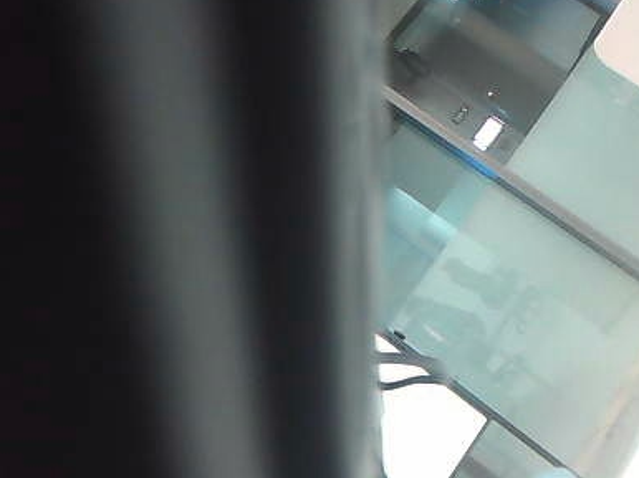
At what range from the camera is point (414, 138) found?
3771mm

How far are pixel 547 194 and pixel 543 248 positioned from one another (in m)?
0.267

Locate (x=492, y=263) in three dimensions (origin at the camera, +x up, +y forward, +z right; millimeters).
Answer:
(-120, 3527, 823)

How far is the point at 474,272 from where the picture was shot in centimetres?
354.0

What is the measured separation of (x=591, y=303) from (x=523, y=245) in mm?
411

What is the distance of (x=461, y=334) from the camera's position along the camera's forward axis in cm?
351.9

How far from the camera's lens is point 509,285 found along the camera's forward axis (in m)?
3.499

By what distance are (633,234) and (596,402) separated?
2.624 ft

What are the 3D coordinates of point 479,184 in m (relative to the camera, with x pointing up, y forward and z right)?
(0.270, 3.660, 0.789)

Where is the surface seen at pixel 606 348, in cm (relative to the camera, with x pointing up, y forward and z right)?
(-50.6, 337.2, 132.0)

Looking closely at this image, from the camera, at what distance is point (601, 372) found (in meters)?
3.360

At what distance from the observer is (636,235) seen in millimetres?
3405

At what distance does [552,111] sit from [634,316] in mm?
1059

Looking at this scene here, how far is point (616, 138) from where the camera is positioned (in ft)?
11.450

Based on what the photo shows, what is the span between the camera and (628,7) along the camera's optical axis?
84.9cm

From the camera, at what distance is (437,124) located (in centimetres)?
369.1

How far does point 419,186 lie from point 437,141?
0.244m
